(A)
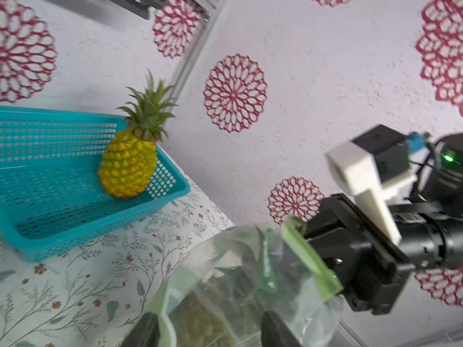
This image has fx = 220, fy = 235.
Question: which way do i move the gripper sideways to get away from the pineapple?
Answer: Right.

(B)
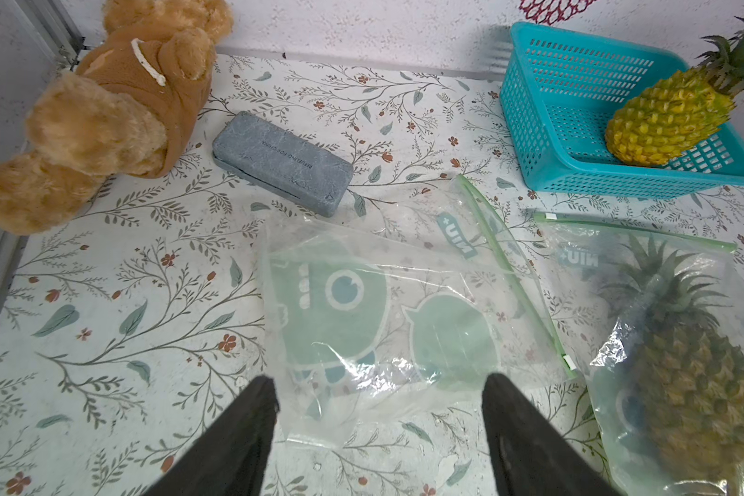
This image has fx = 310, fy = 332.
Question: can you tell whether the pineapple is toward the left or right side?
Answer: Right.

